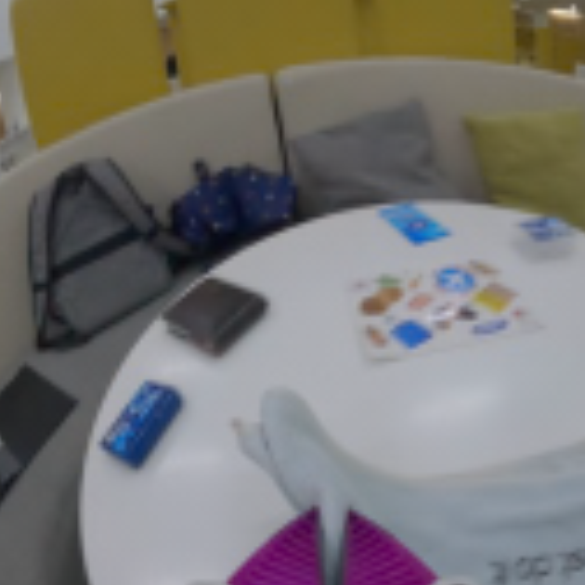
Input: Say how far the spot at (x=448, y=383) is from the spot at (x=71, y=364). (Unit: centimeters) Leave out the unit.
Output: 88.5
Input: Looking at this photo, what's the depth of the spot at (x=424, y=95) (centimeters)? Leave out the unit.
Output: 111.9
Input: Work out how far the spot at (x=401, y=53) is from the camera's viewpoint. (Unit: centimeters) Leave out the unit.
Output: 118.2
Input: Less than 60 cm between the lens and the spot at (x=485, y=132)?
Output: Nope
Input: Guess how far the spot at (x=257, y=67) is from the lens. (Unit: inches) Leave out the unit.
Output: 46.2
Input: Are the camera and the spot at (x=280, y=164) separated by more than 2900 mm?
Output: Nope
